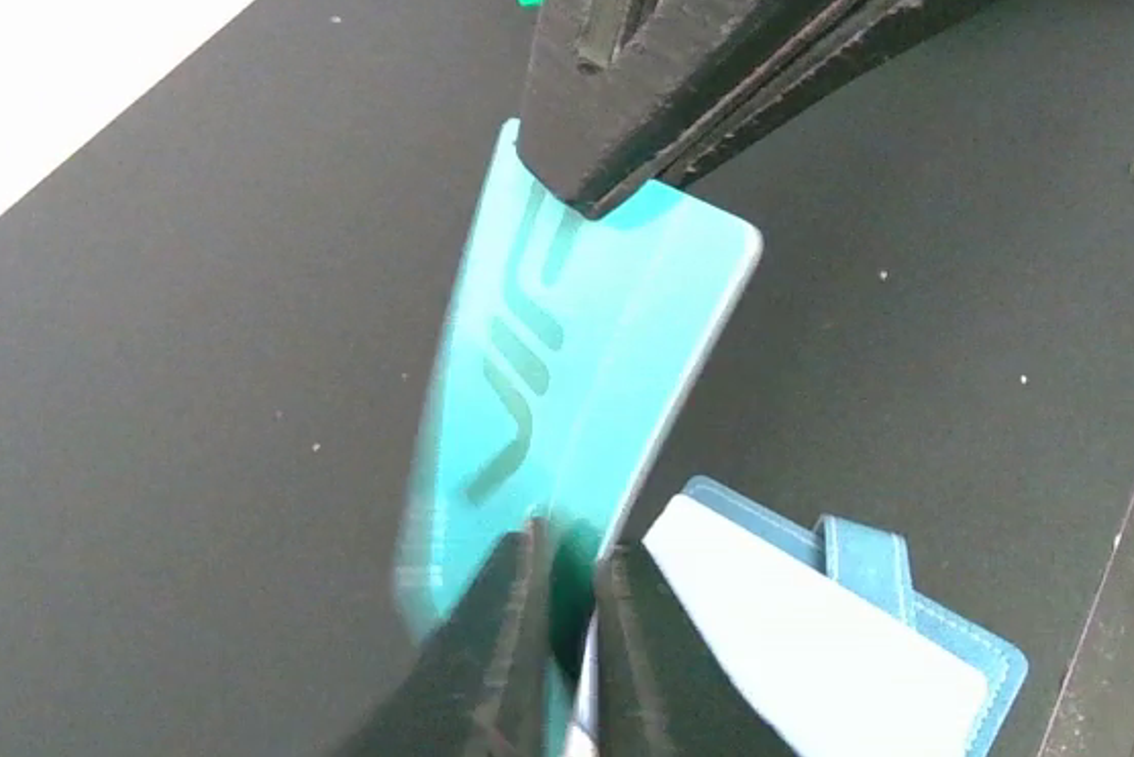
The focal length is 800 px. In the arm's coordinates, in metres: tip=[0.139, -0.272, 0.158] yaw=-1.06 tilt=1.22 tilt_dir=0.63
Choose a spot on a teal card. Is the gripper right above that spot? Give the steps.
Teal card: pixel (586, 323)
Going straight down, the gripper lands at: (571, 574)
Error right in the picture ≈ 0.007 m
Error up in the picture ≈ 0.023 m
Picture right, in the arm's axes = (cos(yaw), sin(yaw)) = (cos(-1.06), sin(-1.06)) = (0.489, -0.872)
Picture up, in the arm's axes = (-sin(yaw), cos(yaw)) = (0.872, 0.489)
Move = error right * picture right + error up * picture up = 0.007 * (0.489, -0.872) + 0.023 * (0.872, 0.489) = (0.023, 0.005) m
Goal = tip + move = (0.139, -0.272) + (0.023, 0.005) = (0.162, -0.267) m
Distance to move = sqrt(0.023^2 + 0.005^2) = 0.024 m
Lined up (within 0.02 m)? 0.024 >= 0.02, so no
